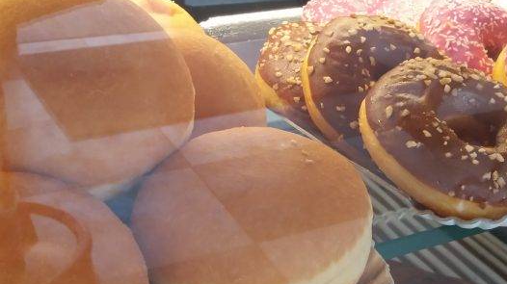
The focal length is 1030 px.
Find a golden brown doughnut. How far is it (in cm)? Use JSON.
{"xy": [253, 229], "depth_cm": 47.9}
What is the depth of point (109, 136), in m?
0.469
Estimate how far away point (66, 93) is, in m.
0.460
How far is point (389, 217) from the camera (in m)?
0.564
